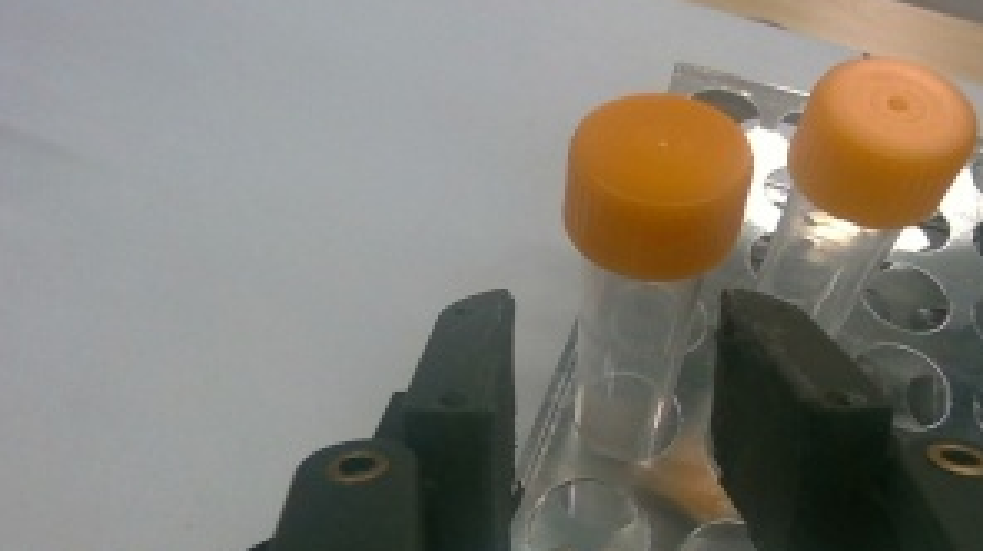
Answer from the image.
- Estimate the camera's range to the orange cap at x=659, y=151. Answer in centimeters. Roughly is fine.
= 8
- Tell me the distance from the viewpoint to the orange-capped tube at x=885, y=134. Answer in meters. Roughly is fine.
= 0.09
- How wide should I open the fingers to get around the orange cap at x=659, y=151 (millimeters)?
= 19
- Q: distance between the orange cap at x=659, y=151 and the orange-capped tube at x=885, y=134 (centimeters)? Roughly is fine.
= 3
